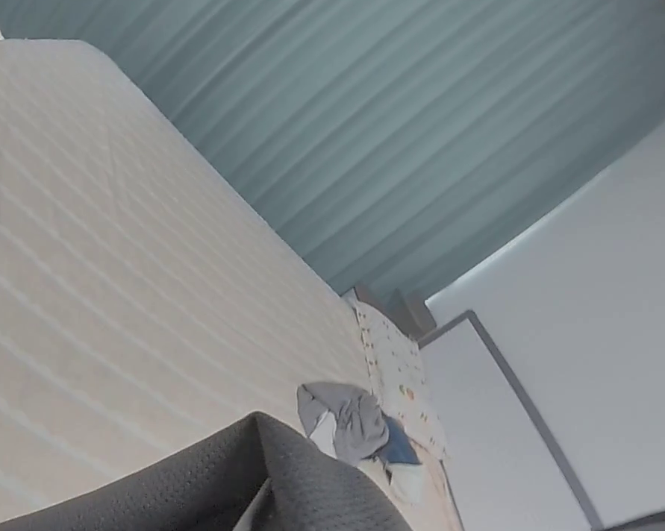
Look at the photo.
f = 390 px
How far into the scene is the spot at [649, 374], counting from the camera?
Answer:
I'd say 1115 mm.
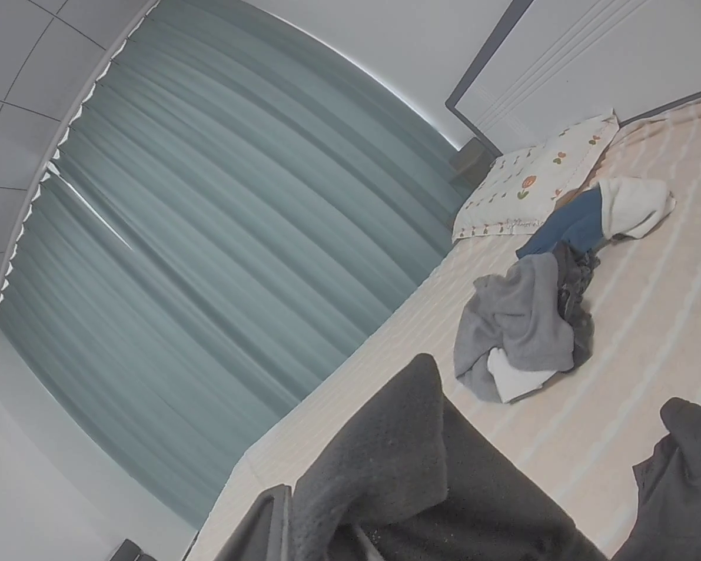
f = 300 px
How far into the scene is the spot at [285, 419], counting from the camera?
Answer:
I'd say 1383 mm.
